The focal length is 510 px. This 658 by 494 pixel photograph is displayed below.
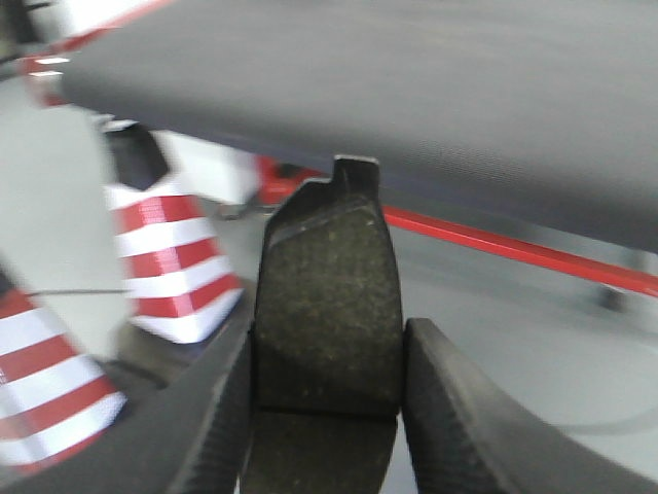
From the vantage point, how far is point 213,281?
1304 millimetres

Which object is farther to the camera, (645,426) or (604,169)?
(645,426)

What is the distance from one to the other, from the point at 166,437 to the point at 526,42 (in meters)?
0.825

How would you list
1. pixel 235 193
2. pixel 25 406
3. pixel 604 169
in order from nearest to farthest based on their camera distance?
pixel 604 169 → pixel 25 406 → pixel 235 193

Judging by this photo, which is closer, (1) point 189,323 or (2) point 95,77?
(2) point 95,77

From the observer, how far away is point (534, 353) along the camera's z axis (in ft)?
4.383

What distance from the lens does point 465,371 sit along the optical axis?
0.092 metres

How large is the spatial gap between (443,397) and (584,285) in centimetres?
158.7

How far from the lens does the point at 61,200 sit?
191.7 centimetres

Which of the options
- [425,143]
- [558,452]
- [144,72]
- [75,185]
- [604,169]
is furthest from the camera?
[75,185]

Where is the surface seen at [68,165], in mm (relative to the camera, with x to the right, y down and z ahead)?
(-1066, -266, 2099)

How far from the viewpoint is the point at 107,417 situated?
109.7cm

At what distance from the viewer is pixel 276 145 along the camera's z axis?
2.332 ft

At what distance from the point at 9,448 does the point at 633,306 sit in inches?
60.26

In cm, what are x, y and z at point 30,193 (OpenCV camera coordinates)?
(-114.2, -13.8, 196.2)

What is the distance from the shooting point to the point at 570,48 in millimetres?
745

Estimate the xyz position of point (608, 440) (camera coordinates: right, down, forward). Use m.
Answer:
(0.628, 0.475, 1.151)

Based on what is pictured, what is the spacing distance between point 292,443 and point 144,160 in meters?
0.987

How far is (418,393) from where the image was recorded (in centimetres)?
10.8

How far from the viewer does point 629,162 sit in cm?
53.6

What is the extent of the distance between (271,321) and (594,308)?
153.3 cm

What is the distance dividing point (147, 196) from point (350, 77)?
561 millimetres
